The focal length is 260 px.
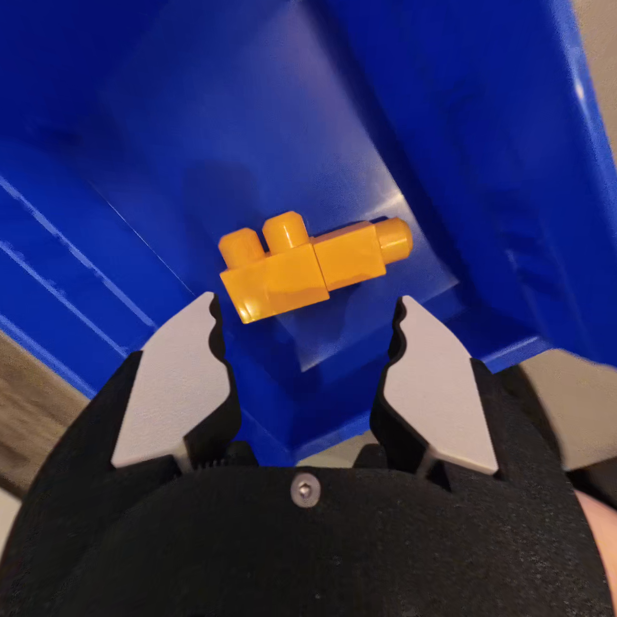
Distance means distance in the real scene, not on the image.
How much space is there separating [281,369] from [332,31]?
0.230 meters

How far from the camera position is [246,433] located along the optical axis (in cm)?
18.7

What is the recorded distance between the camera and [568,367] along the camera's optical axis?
0.703 feet

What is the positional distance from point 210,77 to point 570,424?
39.3 cm

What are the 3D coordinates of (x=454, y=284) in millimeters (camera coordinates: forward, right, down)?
(193, 109, -18)

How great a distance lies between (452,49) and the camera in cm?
9.1

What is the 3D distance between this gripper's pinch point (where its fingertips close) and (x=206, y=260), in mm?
99

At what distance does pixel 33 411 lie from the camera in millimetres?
1377

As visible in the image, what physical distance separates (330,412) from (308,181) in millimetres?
175

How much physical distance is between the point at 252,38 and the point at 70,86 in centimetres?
10.7

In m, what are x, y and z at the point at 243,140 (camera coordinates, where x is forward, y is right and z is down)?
(0.166, -0.041, -0.108)

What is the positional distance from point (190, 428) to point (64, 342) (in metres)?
0.109

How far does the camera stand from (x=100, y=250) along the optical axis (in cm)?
16.2

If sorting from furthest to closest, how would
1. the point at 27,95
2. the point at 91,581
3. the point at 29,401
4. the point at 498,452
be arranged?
the point at 29,401 > the point at 27,95 > the point at 498,452 > the point at 91,581

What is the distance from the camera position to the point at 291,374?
0.236 meters

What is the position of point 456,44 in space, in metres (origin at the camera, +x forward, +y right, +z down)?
(0.089, 0.051, -0.090)

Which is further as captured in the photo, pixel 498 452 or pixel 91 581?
pixel 498 452

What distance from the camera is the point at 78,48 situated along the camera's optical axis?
0.439 feet

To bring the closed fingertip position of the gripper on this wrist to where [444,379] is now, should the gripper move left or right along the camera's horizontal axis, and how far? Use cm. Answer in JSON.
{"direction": "right", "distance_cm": 4.2}

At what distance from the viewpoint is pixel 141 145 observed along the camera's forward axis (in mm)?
170

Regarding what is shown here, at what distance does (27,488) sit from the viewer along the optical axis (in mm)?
1617

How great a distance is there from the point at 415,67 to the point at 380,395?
13.6 cm

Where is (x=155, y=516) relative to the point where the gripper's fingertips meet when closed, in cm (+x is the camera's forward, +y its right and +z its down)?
(-9.9, -2.6, 4.4)

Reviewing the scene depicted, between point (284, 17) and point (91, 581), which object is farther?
point (284, 17)

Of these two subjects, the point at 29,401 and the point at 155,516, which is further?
the point at 29,401

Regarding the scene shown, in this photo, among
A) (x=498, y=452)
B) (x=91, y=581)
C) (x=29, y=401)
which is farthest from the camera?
(x=29, y=401)

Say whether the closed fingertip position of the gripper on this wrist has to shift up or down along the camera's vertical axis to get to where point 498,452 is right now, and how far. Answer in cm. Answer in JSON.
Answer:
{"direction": "down", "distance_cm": 4.1}
